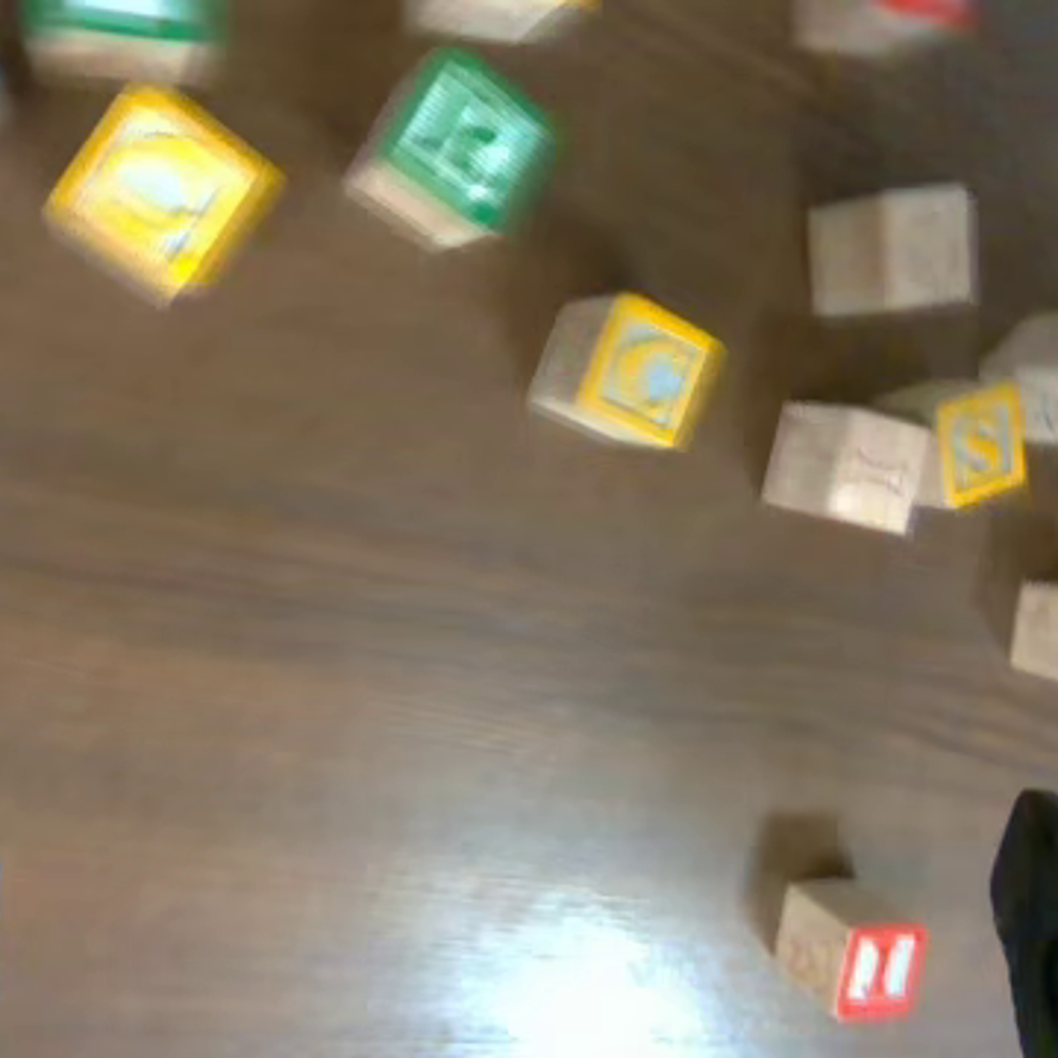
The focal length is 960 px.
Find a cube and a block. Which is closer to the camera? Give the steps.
Cube: at (889, 239), depth ≈ 25.4 cm
Block: at (456, 157), depth ≈ 21.2 cm
Comparison: 21.2 < 25.4
Answer: block
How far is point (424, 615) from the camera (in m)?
0.26
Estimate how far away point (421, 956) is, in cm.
27.4
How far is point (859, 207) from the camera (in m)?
0.26
